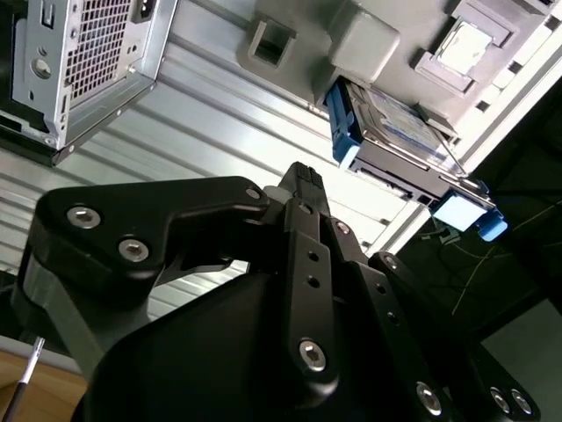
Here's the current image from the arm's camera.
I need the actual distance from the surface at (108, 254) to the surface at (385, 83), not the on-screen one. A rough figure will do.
12 inches.
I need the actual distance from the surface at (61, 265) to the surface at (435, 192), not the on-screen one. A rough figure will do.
8 inches.
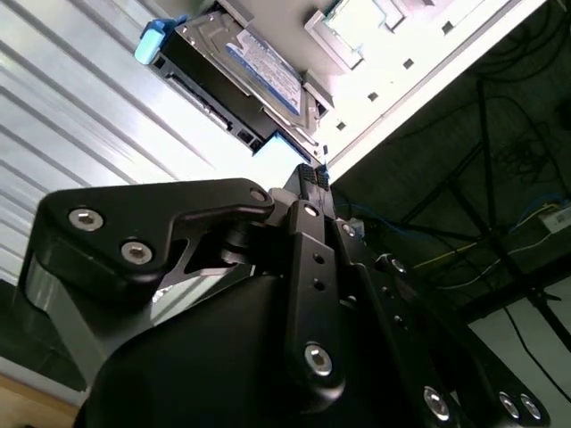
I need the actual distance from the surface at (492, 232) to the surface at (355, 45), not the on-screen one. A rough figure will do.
36 inches.
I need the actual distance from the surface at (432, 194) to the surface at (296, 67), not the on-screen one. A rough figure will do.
44 inches.
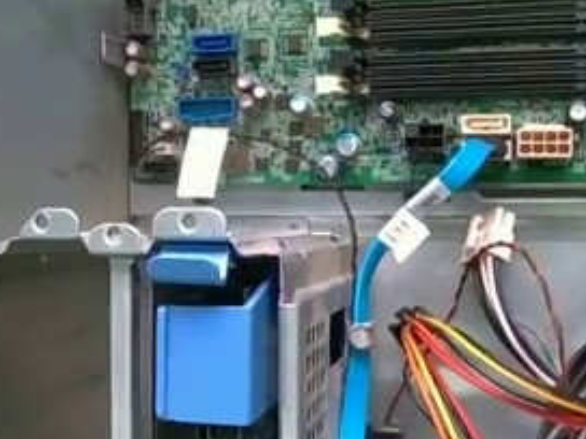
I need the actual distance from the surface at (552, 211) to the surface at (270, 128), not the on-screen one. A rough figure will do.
4 inches.
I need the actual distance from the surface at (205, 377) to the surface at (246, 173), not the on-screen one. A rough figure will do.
6 inches.
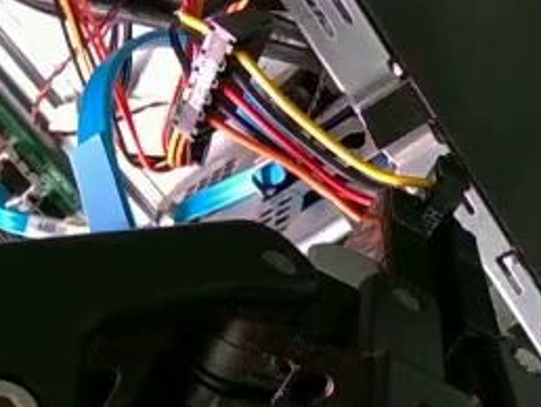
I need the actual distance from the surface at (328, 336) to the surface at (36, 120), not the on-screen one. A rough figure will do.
10 inches.
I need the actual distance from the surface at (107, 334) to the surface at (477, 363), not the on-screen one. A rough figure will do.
2 inches.
